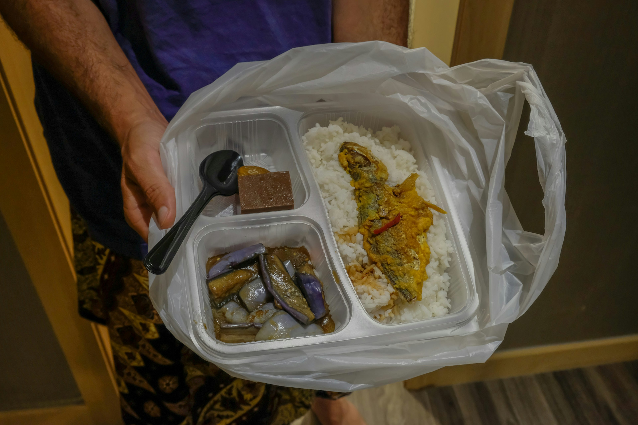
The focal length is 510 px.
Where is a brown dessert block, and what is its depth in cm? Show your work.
Pixel: (265, 192)
Opposite edges: (239, 194), (291, 190)
Apparent span = √((291 − 239)² + (194 − 190)²) = 52 px
True span ≈ 4.4 cm
Depth = focal length × true span ÷ apparent span = 510 × 4.4 ÷ 52 = 43.2 cm
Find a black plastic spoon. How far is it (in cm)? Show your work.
Pixel: (212, 186)
Opposite edges: (150, 272), (236, 152)
Apparent span = √((236 − 150)² + (272 − 152)²) = 148 px
True span ≈ 12.2 cm
Depth = focal length × true span ÷ apparent span = 510 × 12.2 ÷ 148 = 42.0 cm
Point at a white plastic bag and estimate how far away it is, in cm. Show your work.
Pixel: (474, 194)
Opposite edges: (184, 341), (548, 99)
Apparent span = √((548 − 184)² + (341 − 99)²) = 437 px
True span ≈ 36.0 cm
Depth = focal length × true span ÷ apparent span = 510 × 36.0 ÷ 437 = 42.0 cm
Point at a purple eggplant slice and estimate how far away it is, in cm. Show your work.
Pixel: (284, 288)
Opposite edges: (260, 254), (309, 323)
Apparent span = √((309 − 260)² + (323 − 254)²) = 85 px
True span ≈ 6.7 cm
Depth = focal length × true span ÷ apparent span = 510 × 6.7 ÷ 85 = 40.2 cm
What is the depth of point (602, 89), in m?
0.46
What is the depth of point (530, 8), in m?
0.43
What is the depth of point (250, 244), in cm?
43.3
